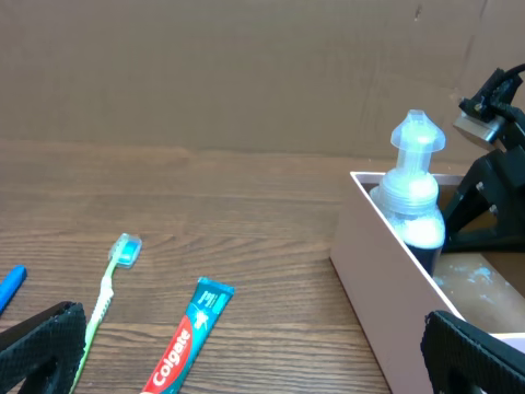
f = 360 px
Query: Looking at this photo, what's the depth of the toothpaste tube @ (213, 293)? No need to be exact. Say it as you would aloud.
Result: Twelve inches
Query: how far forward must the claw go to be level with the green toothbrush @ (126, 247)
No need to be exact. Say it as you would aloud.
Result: Nine inches
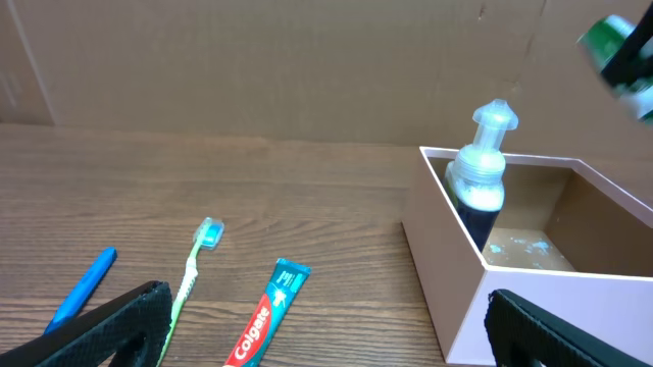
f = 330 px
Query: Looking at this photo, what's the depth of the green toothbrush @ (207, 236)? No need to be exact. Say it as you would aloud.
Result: Fourteen inches
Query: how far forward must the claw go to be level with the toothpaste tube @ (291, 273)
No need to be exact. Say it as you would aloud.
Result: Seven inches
